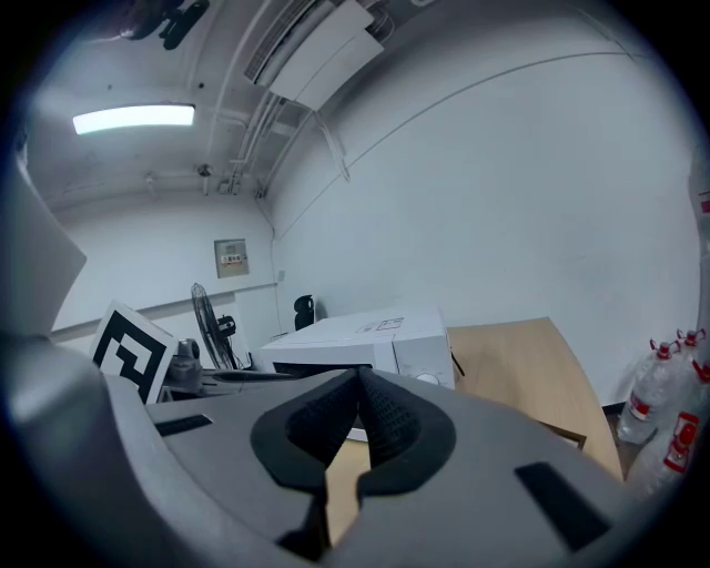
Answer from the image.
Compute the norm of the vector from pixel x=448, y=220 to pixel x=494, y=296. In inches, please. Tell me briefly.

Pixel x=448, y=220 and pixel x=494, y=296 are 20.7 inches apart.

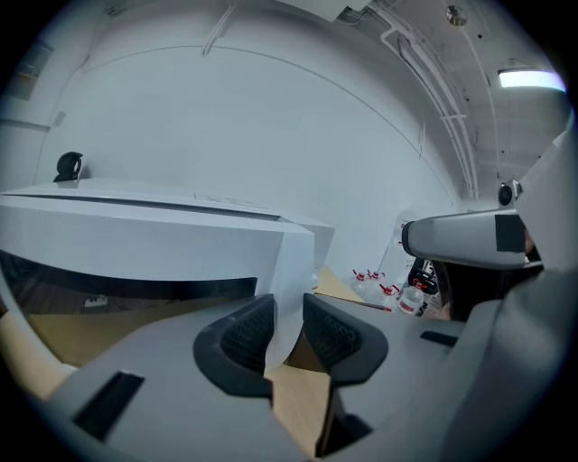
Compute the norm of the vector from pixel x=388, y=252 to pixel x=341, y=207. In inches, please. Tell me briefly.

Pixel x=388, y=252 and pixel x=341, y=207 are 41.9 inches apart.

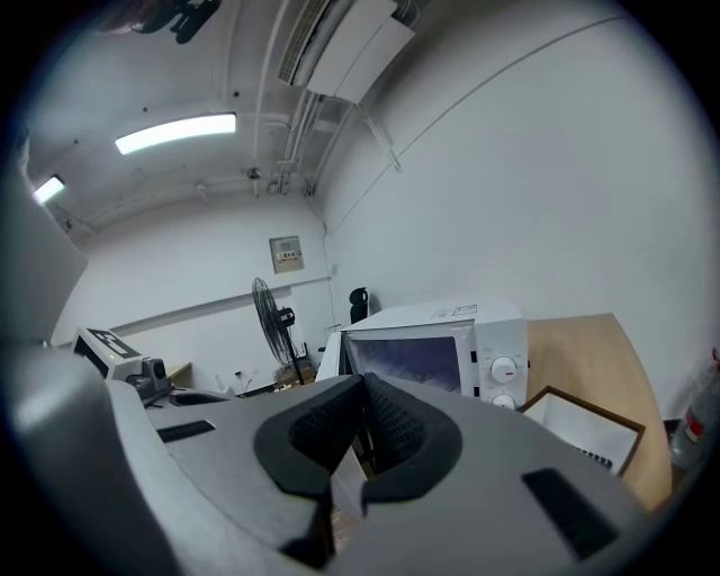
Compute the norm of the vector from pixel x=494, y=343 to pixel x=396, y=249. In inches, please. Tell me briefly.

Pixel x=494, y=343 and pixel x=396, y=249 are 56.4 inches apart.

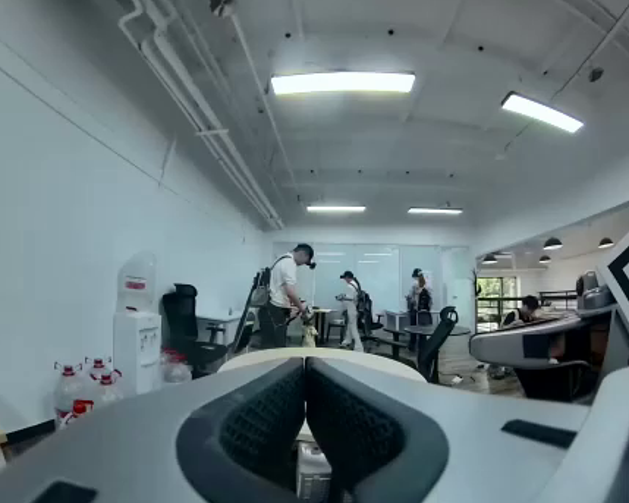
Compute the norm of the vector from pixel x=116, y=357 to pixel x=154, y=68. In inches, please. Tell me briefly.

Pixel x=116, y=357 and pixel x=154, y=68 are 102.3 inches apart.

